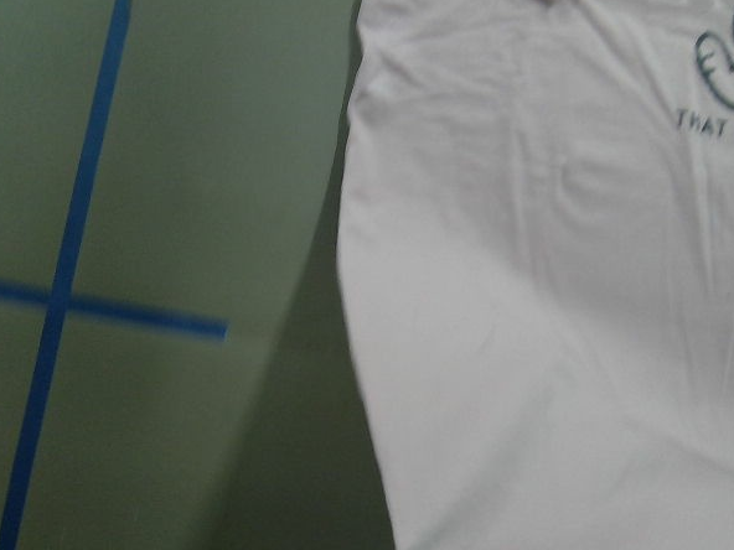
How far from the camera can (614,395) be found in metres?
0.329

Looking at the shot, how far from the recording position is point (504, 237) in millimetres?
338

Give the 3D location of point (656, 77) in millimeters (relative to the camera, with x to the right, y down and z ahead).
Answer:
(174, -119, 350)

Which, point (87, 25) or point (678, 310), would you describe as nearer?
point (87, 25)

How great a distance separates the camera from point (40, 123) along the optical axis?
1.045 ft

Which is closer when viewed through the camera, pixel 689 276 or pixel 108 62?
pixel 108 62

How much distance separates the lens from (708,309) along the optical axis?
347mm

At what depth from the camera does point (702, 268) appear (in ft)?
1.134

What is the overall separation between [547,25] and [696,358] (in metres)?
0.218

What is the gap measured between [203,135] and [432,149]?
13.1 centimetres

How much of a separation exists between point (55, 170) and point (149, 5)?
0.107 meters

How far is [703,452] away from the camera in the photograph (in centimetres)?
33.1

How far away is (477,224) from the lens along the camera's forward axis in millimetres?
337

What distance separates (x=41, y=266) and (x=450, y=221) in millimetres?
230

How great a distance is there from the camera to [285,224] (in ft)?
1.075

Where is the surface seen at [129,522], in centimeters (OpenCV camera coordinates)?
(-13.0, 13.6, 31.2)

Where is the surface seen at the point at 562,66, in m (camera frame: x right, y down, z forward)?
(0.116, -0.124, 0.347)

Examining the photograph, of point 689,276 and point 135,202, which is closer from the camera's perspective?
point 135,202

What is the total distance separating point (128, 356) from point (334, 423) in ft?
0.394

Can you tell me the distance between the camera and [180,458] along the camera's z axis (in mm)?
317

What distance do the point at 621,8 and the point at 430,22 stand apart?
0.385 feet
